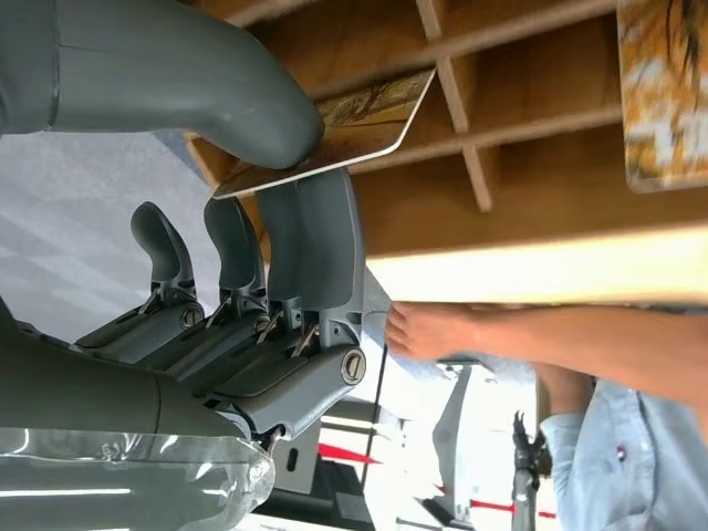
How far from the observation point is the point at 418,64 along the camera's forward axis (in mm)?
127

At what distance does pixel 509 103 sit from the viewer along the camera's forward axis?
0.433 ft

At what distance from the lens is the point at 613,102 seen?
117 millimetres

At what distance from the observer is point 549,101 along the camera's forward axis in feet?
0.415

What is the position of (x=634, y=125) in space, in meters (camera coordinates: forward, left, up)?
(0.113, -0.067, 0.033)

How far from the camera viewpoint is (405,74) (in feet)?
0.423

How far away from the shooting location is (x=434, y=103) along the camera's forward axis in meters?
0.144

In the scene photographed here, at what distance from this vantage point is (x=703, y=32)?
0.355 feet

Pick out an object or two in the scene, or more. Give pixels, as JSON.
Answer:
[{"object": "thin card", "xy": [333, 124]}]

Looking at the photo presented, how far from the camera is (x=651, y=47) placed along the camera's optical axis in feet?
0.369

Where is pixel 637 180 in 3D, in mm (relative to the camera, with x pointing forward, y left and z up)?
(113, -68, 20)
